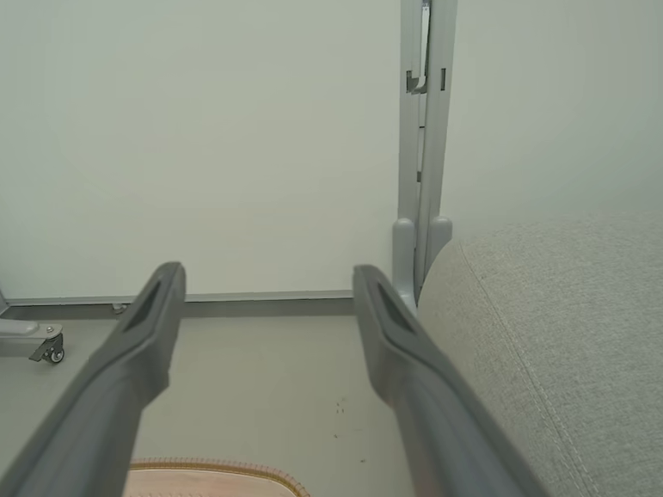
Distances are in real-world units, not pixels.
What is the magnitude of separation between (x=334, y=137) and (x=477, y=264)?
37.3cm

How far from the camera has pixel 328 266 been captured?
88.5 cm

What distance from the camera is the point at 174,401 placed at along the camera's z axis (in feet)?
2.43

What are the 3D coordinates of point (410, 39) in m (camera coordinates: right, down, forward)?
(0.124, -0.334, 0.700)

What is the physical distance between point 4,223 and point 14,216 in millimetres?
35

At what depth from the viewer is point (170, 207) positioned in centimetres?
81.4

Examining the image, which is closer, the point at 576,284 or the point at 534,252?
the point at 576,284

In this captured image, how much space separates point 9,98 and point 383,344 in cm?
92.4

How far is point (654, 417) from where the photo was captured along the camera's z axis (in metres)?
0.29

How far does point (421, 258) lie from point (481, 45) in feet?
1.26

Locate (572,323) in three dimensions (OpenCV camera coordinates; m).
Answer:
(0.191, 0.061, 0.379)

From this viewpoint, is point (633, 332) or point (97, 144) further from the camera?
point (97, 144)

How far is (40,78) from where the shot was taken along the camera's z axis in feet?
2.26

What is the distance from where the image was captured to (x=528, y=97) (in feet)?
2.44

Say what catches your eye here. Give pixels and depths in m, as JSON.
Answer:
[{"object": "basket", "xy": [254, 495], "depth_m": 0.475}]

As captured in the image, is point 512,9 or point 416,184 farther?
point 416,184

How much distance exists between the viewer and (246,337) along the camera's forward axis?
89.4cm

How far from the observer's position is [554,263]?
0.45m
